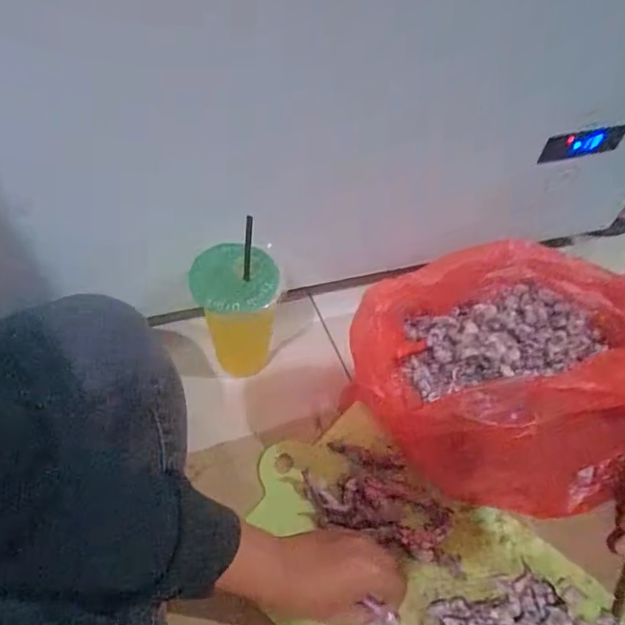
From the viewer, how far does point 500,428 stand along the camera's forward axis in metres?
0.43

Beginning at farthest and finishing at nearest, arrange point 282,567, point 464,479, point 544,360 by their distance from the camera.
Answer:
point 544,360, point 464,479, point 282,567

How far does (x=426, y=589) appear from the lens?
49.8cm

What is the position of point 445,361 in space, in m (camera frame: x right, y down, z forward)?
(0.137, 0.054, 0.577)

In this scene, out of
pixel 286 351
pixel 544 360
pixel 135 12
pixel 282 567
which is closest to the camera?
pixel 135 12

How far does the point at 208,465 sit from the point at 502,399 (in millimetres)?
299

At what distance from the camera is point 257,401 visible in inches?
23.55

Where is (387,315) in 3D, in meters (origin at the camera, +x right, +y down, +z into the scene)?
(0.065, 0.004, 0.482)

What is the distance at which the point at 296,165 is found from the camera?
504 millimetres

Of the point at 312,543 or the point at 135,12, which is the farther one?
the point at 312,543

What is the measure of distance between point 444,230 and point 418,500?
0.32 m

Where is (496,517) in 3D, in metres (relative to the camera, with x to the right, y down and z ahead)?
(0.185, 0.210, 0.552)

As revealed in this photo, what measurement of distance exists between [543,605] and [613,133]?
19.85 inches

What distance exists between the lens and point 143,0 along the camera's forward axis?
26.7 cm

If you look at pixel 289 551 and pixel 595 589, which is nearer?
pixel 289 551

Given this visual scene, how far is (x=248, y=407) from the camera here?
1.947ft

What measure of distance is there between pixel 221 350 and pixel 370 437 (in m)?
0.24

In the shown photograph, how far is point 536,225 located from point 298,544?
51.6 centimetres

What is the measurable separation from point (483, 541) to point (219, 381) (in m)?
0.32

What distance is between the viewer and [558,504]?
0.56 metres

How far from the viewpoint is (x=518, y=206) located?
68.9 cm

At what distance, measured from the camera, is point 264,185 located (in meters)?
0.52

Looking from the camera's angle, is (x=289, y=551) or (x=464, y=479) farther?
(x=464, y=479)
